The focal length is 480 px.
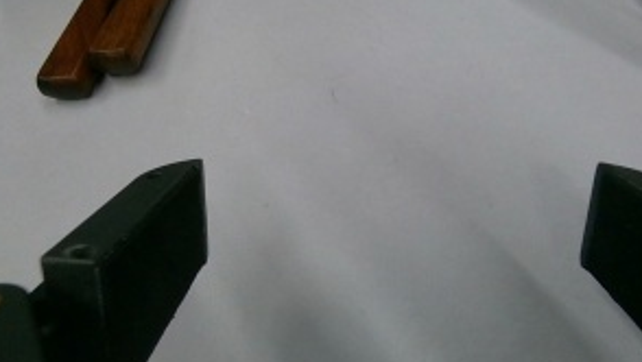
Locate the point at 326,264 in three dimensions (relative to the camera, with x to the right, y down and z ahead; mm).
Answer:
(2, 21, 120)

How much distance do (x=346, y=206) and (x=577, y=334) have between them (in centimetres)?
6.2

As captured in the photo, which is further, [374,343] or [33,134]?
[33,134]

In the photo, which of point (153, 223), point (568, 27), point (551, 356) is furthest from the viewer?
point (568, 27)

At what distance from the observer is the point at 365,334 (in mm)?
110

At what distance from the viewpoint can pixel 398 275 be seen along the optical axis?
4.58 inches

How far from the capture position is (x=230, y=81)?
160 mm

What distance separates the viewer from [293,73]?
0.16 meters

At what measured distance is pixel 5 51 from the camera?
0.18 meters

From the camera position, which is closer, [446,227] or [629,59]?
[446,227]

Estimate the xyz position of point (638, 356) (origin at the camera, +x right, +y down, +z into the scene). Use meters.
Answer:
(0.067, 0.037, 0.099)

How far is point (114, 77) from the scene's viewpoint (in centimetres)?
16.8

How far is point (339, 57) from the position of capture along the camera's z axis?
0.16 m

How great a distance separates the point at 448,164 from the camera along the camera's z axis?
0.430ft

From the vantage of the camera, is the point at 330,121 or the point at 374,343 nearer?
the point at 374,343

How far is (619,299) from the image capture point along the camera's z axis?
80 millimetres

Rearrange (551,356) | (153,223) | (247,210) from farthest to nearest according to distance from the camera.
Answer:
(247,210) → (551,356) → (153,223)

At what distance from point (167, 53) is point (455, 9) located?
0.345ft

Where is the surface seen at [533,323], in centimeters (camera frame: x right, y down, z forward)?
(4.8, 3.2, 10.6)

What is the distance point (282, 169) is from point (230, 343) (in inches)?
1.91

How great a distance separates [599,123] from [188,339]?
4.90 inches

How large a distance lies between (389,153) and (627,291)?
0.07 meters

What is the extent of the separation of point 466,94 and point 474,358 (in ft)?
0.25
